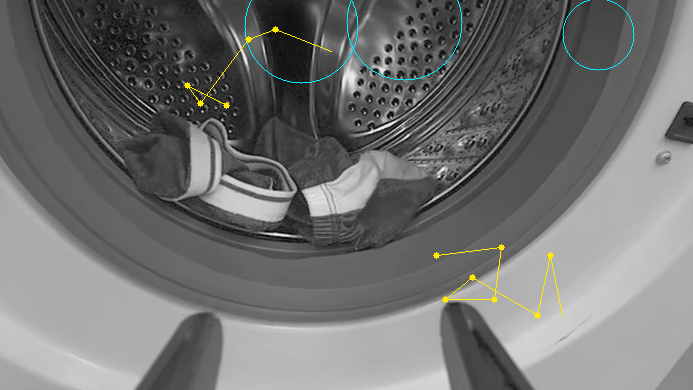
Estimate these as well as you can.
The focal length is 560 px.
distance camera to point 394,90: 58.4 cm
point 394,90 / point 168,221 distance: 32.9 cm
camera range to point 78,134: 28.3 cm
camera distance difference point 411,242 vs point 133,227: 6.7 cm
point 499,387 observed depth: 8.1 cm
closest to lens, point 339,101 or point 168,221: point 168,221
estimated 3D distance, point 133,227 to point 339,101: 33.0 cm
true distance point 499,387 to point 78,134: 26.4 cm
